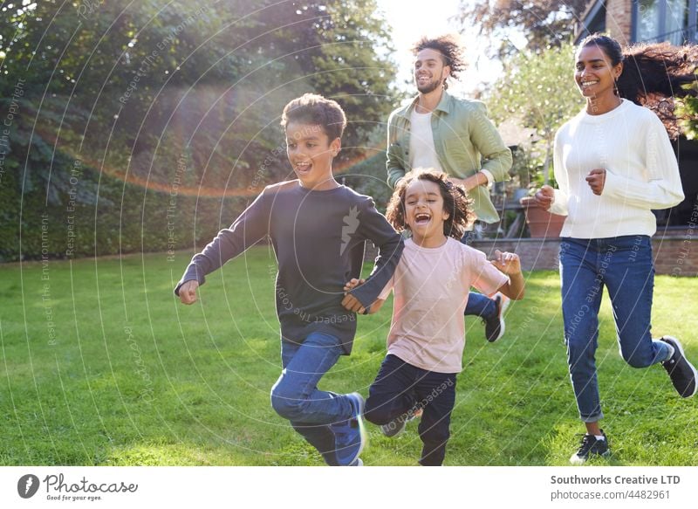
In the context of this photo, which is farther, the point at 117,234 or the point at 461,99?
the point at 117,234

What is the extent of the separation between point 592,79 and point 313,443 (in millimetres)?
2490

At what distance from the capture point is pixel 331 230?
12.1ft

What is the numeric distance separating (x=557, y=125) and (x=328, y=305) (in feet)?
28.4

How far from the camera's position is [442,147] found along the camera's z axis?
4.64 m

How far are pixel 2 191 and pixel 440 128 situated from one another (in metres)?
8.38

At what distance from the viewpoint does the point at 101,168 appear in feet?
35.4

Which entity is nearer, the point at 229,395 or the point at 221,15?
the point at 229,395

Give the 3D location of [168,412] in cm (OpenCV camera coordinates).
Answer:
(-123, 107, 489)

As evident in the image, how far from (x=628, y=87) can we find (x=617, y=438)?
7.26ft

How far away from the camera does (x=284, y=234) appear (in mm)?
3738

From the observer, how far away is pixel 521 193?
15.2 m

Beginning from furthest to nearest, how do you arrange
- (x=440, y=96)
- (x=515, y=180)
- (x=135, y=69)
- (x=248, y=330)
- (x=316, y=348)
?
(x=515, y=180)
(x=135, y=69)
(x=248, y=330)
(x=440, y=96)
(x=316, y=348)

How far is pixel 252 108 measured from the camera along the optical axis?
8.62 m

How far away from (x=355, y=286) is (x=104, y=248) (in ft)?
32.9

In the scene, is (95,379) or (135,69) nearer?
(95,379)

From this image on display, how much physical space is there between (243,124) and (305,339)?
19.3 ft

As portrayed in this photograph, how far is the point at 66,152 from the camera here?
1175 centimetres

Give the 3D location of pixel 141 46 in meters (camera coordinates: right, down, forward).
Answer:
(-2.89, -2.90, 10.05)

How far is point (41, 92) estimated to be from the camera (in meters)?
10.6

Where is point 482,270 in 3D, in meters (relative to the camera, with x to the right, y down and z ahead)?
(0.72, 0.09, 3.91)

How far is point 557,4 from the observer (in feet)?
33.7

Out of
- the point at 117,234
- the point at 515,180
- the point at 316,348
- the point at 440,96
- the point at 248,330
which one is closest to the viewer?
the point at 316,348
